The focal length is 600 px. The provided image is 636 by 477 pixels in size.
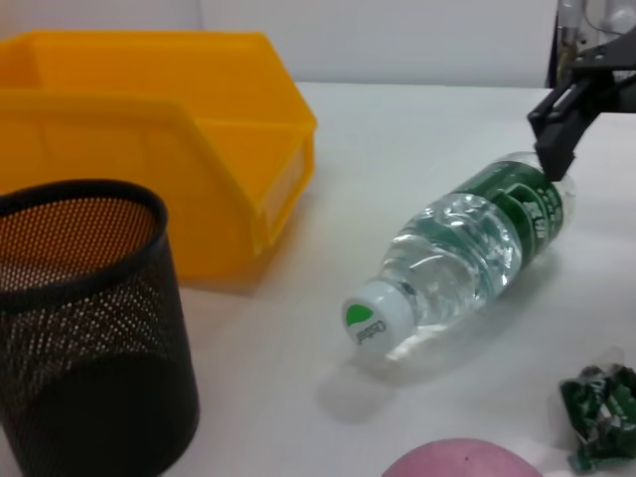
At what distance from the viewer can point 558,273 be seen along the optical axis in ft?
1.20

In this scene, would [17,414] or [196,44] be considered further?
[196,44]

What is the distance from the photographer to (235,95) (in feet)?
1.42

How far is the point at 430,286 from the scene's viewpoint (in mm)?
294

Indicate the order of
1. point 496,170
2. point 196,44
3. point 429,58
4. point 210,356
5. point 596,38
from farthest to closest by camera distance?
point 596,38 > point 429,58 > point 196,44 > point 496,170 > point 210,356

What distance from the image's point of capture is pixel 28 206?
0.26 m

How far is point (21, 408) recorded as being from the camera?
0.22m

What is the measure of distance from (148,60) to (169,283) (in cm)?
25.2

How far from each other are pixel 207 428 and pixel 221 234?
112 mm

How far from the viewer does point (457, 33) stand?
0.68 m

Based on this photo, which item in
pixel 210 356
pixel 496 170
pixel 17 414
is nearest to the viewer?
pixel 17 414

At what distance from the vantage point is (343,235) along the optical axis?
417 millimetres

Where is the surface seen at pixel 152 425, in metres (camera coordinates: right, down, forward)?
(-0.063, 0.073, 0.242)

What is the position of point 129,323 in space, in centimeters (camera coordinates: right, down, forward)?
(-6.5, 3.0, 21.8)

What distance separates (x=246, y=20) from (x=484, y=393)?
0.58 metres

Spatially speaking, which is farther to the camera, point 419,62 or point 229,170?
point 419,62

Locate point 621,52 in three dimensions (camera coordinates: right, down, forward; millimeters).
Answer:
(145, -88, 285)

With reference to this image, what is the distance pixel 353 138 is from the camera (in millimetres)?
569

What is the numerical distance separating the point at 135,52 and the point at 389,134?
24.5 centimetres

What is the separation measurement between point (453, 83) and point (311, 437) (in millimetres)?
548

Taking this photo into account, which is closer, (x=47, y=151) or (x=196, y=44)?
(x=47, y=151)

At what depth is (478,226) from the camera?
1.029 feet

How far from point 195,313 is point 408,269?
129 mm
